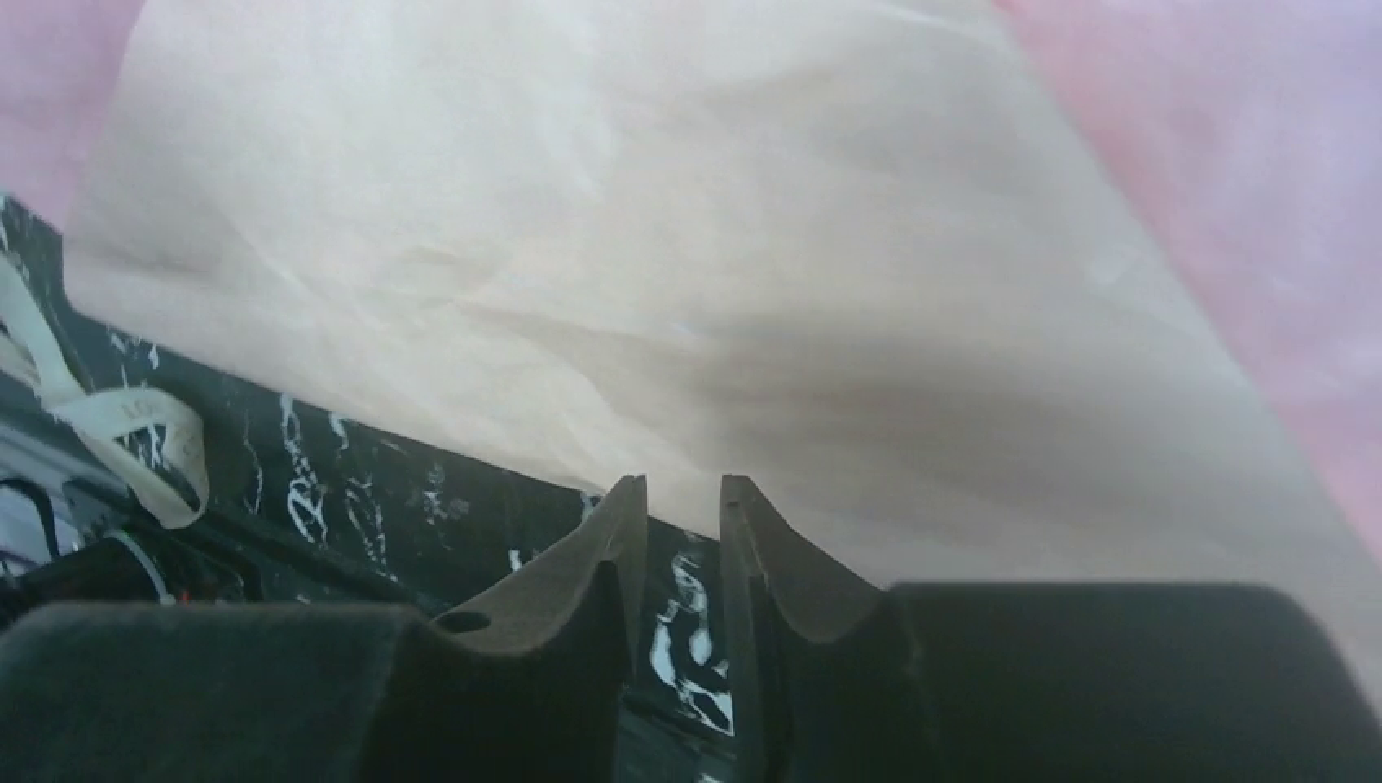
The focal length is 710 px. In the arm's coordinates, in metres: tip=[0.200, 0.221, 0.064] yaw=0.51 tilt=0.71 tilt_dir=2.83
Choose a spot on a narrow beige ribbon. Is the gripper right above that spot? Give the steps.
Narrow beige ribbon: pixel (108, 415)
Spot straight below the gripper: (748, 433)
Error right in the picture ~ -0.379 m
Error up in the picture ~ -0.076 m (measured in the arm's xy plane; from this camera angle, the point appears above the landing spot)
Picture right, in the arm's axes = (cos(yaw), sin(yaw)) = (cos(0.51), sin(0.51)) = (0.873, 0.488)
Picture up, in the arm's axes = (-sin(yaw), cos(yaw)) = (-0.488, 0.873)
Move = error right * picture right + error up * picture up = -0.379 * (0.873, 0.488) + (-0.076) * (-0.488, 0.873) = (-0.294, -0.251) m
Target = tip + move = (0.200, 0.221) + (-0.294, -0.251) = (-0.094, -0.030) m
Length of the move = sqrt((-0.294)**2 + (-0.251)**2) = 0.387 m
Lined up (within 0.02 m)? 0.387 >= 0.02, so no
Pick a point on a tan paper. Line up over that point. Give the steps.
Tan paper: pixel (678, 243)
Spot straight below the gripper: (748, 433)
Error right in the picture ~ -0.019 m
Error up in the picture ~ 0.045 m
Picture right, in the arm's axes = (cos(yaw), sin(yaw)) = (cos(0.51), sin(0.51)) = (0.873, 0.488)
Picture up, in the arm's axes = (-sin(yaw), cos(yaw)) = (-0.488, 0.873)
Move = error right * picture right + error up * picture up = -0.019 * (0.873, 0.488) + 0.045 * (-0.488, 0.873) = (-0.039, 0.030) m
Target = tip + move = (0.200, 0.221) + (-0.039, 0.030) = (0.161, 0.251) m
Length of the move = sqrt((-0.039)**2 + 0.030**2) = 0.049 m
Lined up before moving (within 0.02 m)? 0.049 >= 0.02, so no
